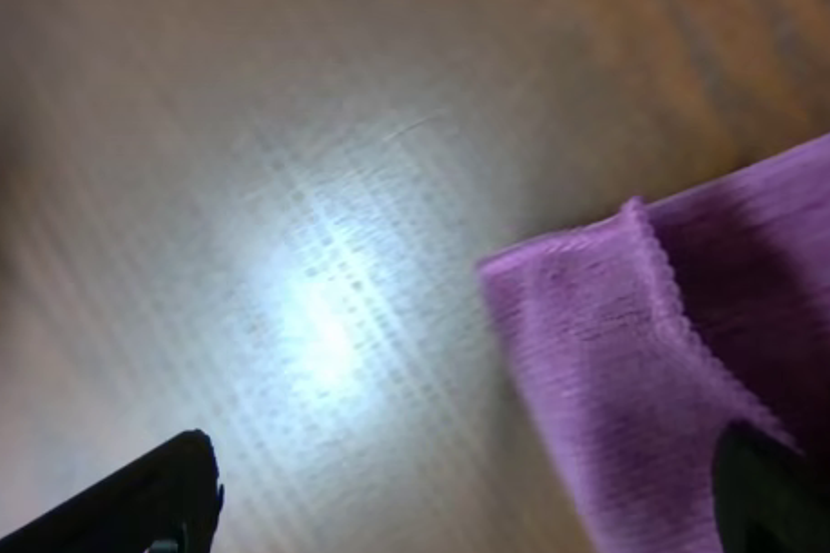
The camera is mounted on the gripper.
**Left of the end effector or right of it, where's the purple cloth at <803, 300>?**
Right!

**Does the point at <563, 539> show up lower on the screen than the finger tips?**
Yes.

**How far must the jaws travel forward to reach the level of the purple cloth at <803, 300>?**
Approx. 3 centimeters.

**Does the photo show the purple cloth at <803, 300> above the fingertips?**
Yes.

